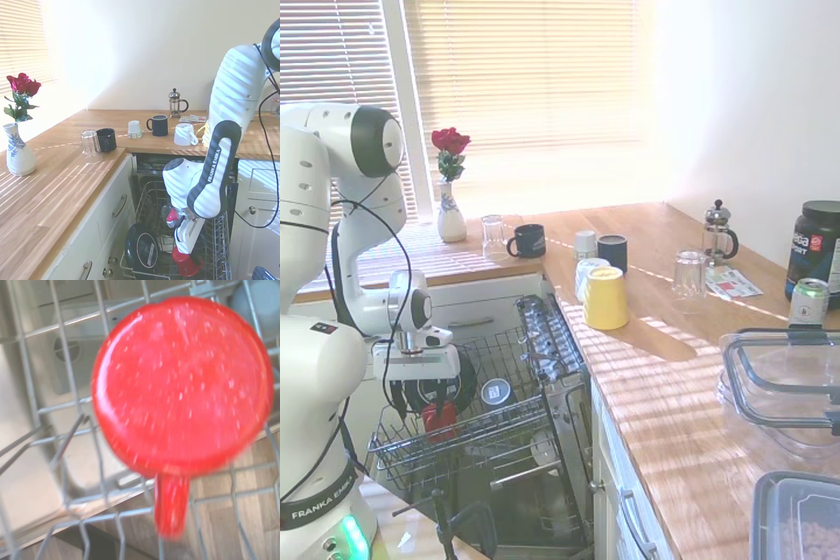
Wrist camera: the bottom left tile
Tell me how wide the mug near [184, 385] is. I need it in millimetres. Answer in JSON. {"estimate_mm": 81}
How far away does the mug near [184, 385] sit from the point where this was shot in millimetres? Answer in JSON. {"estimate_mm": 160}
